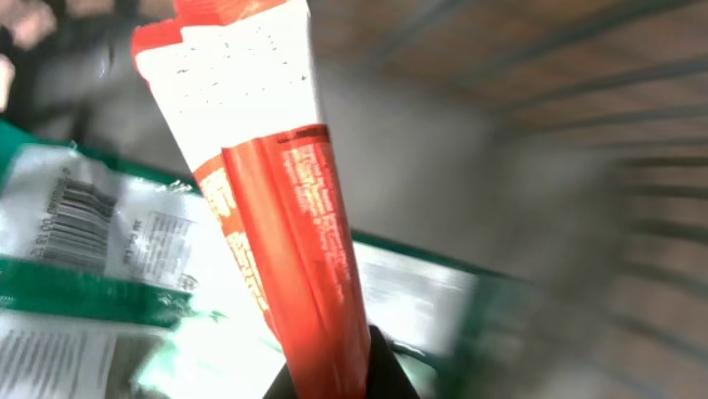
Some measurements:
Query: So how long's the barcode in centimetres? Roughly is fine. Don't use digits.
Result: four centimetres
